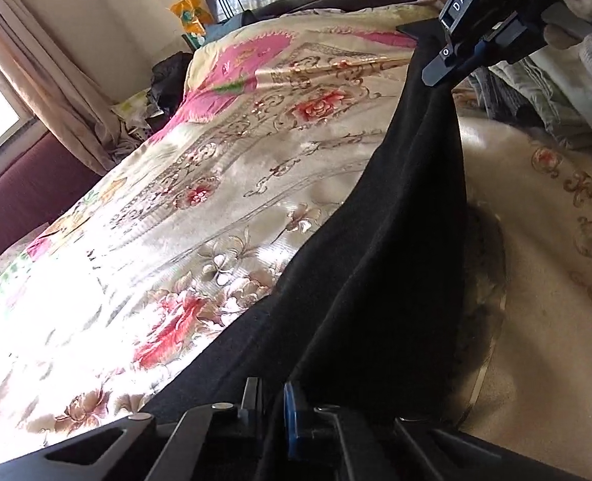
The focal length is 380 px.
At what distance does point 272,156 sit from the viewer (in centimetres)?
58.3

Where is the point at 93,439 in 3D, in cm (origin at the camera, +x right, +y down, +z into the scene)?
(-4.8, 4.5, 7.1)

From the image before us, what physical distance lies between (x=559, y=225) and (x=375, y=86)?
0.439 m

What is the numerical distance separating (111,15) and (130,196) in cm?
183.1

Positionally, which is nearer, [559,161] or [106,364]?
[559,161]

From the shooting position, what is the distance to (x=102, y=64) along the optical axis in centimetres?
182.3

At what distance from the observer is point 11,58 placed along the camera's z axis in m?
1.417

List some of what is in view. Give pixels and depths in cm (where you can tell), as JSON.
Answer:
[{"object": "black pants", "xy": [375, 251]}, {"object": "flowered bedspread", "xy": [144, 231], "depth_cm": 56.0}]

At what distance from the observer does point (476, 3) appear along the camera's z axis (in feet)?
0.610

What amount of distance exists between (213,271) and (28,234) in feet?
5.687

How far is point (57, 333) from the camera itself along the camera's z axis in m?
0.437

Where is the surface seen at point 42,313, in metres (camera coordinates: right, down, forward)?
(-0.414, 0.107, 0.516)

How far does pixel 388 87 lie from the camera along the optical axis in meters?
0.575

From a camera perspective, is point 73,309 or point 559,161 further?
point 73,309

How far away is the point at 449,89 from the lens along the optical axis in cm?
26.2

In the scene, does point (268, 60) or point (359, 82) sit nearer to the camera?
point (359, 82)

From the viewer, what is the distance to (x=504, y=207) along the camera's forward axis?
26.9 cm

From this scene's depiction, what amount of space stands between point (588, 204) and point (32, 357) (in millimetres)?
652
